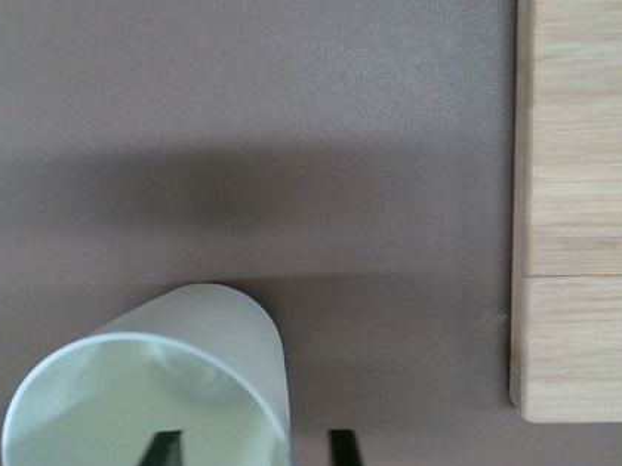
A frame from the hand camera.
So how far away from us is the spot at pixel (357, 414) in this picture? 22.2 cm
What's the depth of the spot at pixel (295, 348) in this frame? 21.8 cm
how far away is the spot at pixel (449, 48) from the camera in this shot 19.6 cm
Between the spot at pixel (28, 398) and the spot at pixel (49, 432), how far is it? 2.0 cm
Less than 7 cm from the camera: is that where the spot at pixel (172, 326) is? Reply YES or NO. NO
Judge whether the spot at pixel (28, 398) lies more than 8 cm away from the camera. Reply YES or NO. YES
